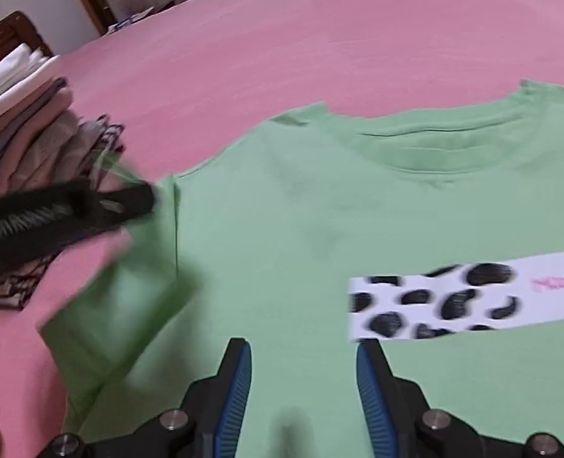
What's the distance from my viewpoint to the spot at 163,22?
About 1070 mm.
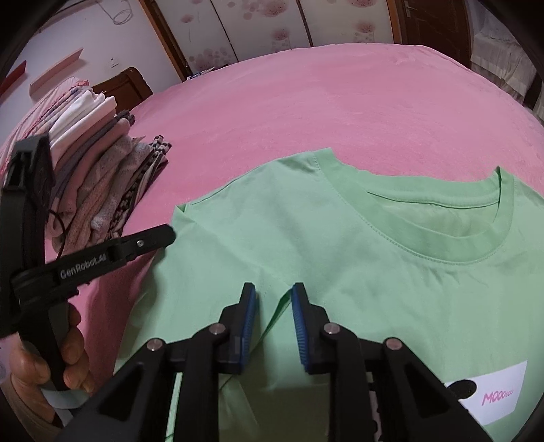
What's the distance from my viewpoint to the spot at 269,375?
About 95 mm.
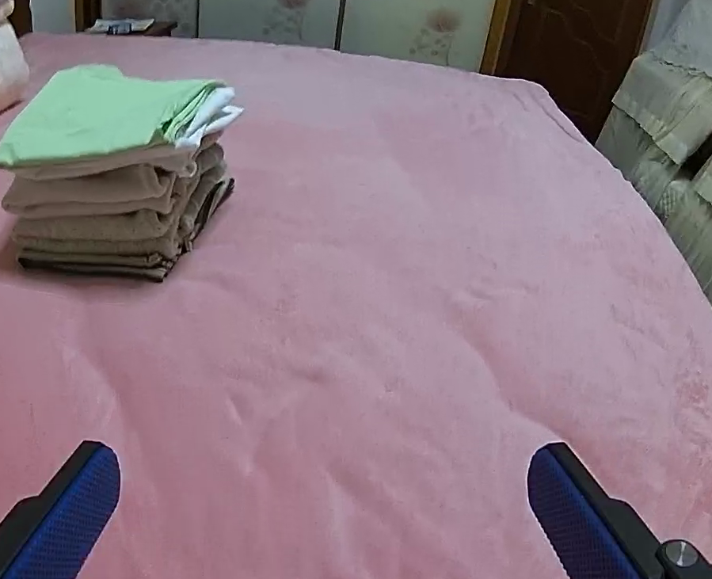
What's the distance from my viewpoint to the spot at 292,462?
About 377 mm.
